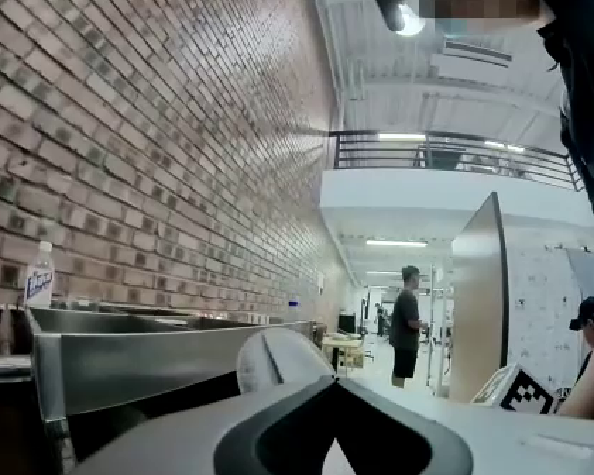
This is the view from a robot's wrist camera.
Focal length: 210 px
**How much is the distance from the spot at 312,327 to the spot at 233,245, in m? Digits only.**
0.66

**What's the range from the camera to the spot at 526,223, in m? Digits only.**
2.11

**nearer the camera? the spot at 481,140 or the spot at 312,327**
spot at 312,327

